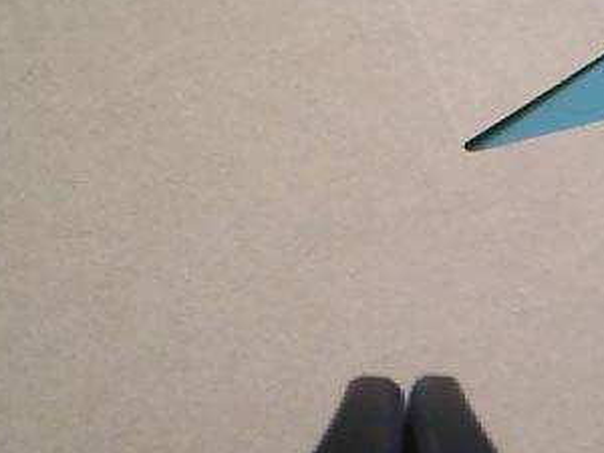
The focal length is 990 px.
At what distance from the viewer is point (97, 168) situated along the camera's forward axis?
24.7 cm

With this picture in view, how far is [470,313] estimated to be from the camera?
0.23 meters

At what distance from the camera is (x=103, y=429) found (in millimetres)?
224

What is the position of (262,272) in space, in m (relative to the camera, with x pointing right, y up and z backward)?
(-0.009, -0.011, -0.236)

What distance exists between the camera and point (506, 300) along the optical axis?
9.15 inches

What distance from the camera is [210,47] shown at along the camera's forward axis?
0.26 m

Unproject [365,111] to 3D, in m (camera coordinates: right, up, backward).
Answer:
(0.016, 0.029, -0.251)

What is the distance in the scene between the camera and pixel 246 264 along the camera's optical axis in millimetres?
237

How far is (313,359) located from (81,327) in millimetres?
53

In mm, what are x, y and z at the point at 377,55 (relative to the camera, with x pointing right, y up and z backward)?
(20, 45, -257)

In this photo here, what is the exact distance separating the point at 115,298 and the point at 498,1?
0.13 metres

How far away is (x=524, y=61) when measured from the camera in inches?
10.06

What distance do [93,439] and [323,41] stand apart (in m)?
0.11

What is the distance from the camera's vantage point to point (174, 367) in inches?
9.00

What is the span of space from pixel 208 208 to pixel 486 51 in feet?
0.27

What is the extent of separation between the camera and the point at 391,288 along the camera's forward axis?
0.23 m
